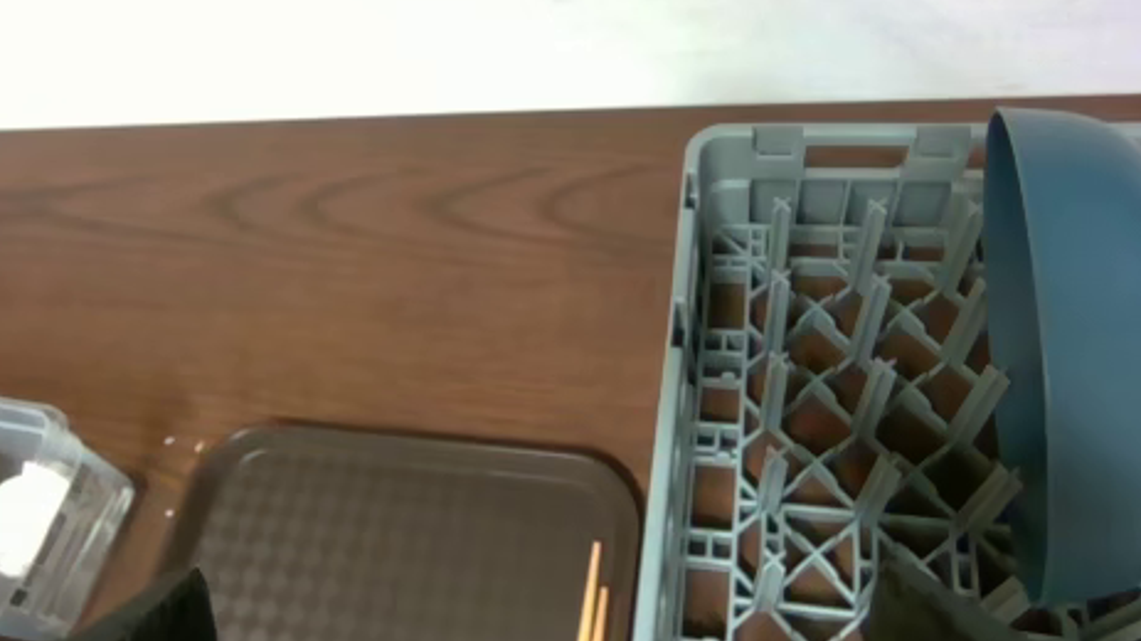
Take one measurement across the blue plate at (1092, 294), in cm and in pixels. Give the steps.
True size ~ 16.5 cm
Opposite edges: (1080, 116), (1118, 590)
Size in the image = sqrt((1118 - 1080)**2 + (590 - 116)**2) = 476 px
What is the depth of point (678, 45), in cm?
60.4
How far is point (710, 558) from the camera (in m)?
0.445
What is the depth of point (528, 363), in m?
0.551
